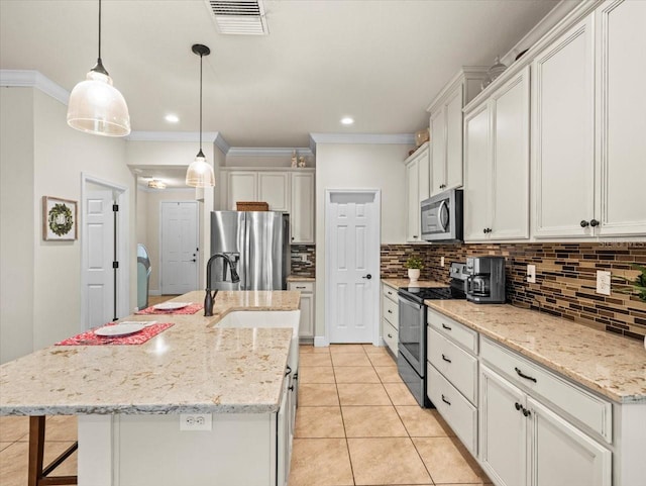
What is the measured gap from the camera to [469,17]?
83.4 inches

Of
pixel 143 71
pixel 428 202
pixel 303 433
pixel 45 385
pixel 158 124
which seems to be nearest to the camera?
pixel 45 385

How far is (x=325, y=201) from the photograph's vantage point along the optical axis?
4.39 meters

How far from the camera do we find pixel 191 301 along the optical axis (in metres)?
2.60

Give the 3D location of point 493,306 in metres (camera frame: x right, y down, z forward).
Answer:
(1.18, 0.44, 2.39)

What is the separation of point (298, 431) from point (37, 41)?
3276 millimetres

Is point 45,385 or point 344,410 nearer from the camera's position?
point 45,385

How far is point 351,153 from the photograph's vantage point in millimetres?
4422

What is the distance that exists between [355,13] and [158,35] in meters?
1.32

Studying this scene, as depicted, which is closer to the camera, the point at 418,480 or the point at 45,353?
the point at 45,353

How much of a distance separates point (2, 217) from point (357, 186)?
11.6 feet

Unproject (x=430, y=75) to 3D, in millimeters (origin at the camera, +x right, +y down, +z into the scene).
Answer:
(887, -1382, 2844)

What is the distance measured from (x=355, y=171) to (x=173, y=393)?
3808mm

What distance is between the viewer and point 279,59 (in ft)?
8.53

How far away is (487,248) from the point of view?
294 centimetres

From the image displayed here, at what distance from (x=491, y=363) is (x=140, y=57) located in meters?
3.11

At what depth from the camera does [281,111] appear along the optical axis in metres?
3.62

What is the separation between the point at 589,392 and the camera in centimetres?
115

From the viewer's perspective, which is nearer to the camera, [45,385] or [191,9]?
[45,385]

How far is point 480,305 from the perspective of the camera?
95.7 inches

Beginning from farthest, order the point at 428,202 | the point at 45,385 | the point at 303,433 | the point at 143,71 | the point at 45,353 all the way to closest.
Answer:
1. the point at 428,202
2. the point at 143,71
3. the point at 303,433
4. the point at 45,353
5. the point at 45,385

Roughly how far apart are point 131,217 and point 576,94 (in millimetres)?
4692

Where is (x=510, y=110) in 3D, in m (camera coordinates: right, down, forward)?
(1.12, -0.79, 2.05)
